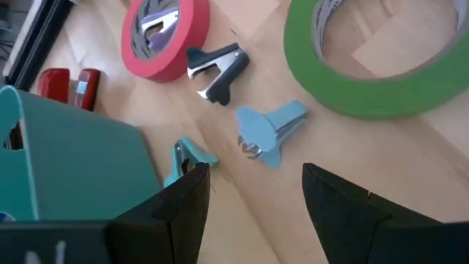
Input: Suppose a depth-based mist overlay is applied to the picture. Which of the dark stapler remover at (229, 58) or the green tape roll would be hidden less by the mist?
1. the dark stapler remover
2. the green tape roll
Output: 2.
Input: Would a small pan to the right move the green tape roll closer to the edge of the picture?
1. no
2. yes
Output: 1.
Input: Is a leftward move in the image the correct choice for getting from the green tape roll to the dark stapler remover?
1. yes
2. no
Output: 1.
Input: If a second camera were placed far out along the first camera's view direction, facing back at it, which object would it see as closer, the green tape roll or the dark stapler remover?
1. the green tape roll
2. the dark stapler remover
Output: 2.
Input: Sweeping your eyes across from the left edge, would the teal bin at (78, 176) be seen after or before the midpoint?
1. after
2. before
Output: 2.
